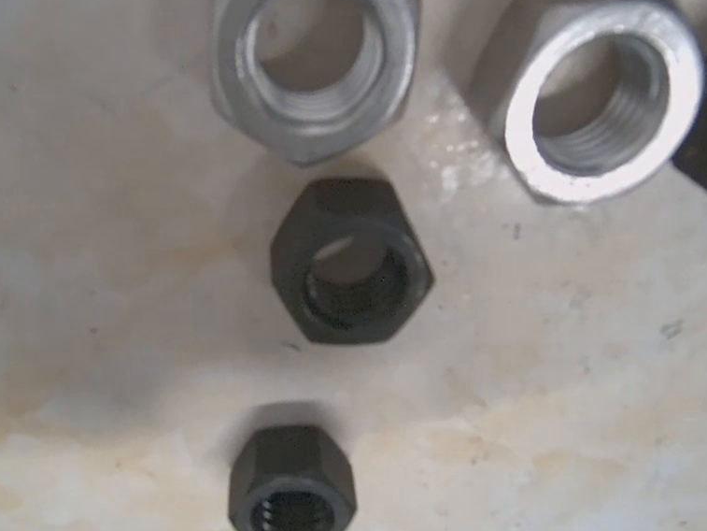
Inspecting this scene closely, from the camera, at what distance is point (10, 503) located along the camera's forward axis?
116 millimetres

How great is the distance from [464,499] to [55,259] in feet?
0.295

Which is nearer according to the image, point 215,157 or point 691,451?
point 215,157

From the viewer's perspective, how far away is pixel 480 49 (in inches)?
3.37

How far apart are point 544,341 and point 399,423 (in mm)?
29

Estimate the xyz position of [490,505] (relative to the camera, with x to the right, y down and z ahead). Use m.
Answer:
(0.026, 0.045, 0.133)

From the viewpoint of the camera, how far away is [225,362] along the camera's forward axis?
106 millimetres

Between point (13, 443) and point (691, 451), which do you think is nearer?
point (13, 443)

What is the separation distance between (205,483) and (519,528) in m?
0.066

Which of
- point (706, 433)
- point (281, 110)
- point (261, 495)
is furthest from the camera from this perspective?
point (706, 433)

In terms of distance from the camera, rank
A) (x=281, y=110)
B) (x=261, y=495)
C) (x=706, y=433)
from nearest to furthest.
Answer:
(x=281, y=110)
(x=261, y=495)
(x=706, y=433)

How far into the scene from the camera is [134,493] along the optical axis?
0.390 ft

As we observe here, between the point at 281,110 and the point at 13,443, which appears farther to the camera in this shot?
the point at 13,443

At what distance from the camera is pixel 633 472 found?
133mm

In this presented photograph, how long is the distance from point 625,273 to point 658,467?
0.047 meters

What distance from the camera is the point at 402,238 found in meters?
0.085

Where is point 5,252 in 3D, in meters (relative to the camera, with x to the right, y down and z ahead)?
(-0.053, -0.002, 0.089)

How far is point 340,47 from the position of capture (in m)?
0.082

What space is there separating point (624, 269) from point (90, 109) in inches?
3.34

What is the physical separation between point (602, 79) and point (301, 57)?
1.57 inches

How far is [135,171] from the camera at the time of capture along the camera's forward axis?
0.086 metres

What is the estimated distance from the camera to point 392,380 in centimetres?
11.3

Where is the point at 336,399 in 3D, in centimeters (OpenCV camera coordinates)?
(-0.4, 2.2, 11.3)
